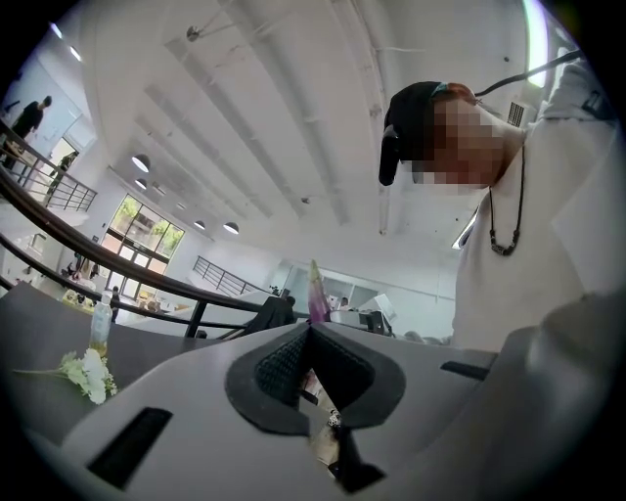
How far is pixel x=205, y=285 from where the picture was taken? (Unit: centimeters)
536.9 cm
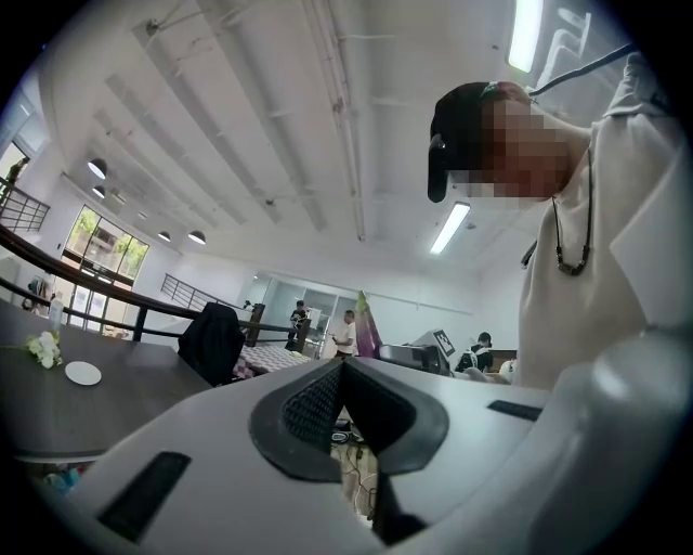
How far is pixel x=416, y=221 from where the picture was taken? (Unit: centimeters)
279.3 cm
